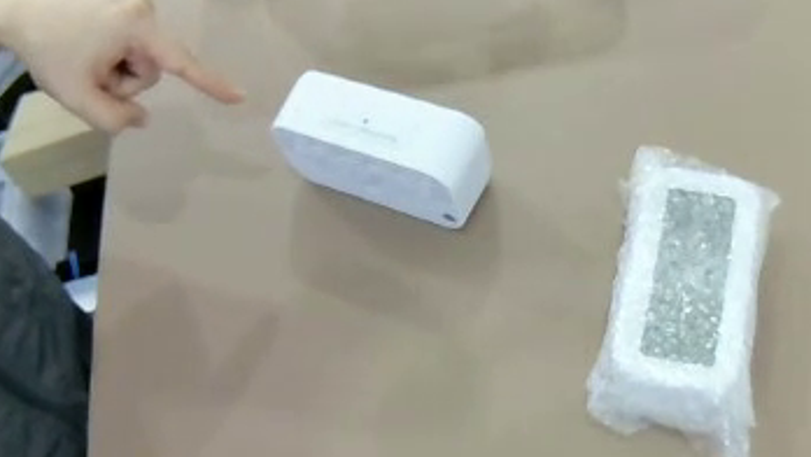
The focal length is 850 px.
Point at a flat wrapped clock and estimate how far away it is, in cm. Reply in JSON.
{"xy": [681, 287], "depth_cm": 45.8}
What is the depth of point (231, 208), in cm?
57.9
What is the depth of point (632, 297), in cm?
46.0
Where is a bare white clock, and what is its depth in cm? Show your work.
Location: (378, 148)
Edge pixels: (279, 112), (487, 181)
Span in pixels = √((487 − 279)² + (181 − 112)²) = 219 px
True span ≈ 14.1 cm
Depth = focal length × true span / span in pixels = 850 × 14.1 / 219 = 54.7 cm
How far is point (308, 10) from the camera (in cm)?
65.3
